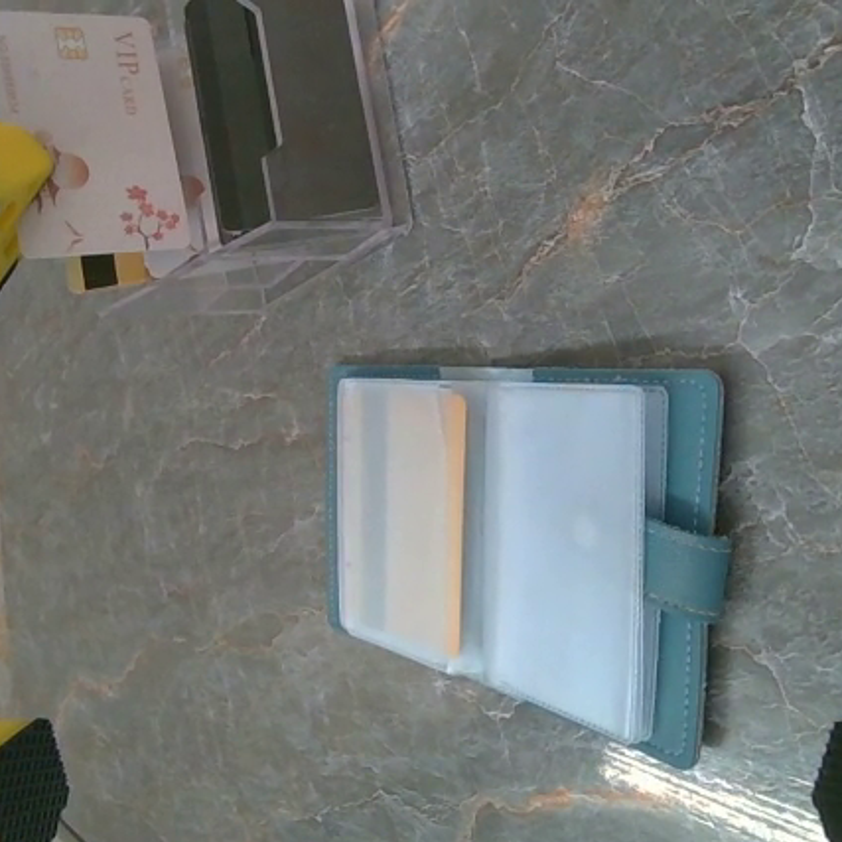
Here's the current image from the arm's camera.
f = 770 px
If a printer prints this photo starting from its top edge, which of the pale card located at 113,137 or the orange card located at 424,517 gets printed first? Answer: The pale card.
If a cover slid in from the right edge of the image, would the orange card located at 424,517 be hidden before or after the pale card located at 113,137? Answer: Before.
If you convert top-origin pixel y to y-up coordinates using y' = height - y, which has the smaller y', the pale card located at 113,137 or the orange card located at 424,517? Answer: The orange card.
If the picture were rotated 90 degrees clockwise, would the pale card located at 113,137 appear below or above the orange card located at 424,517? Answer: Above.
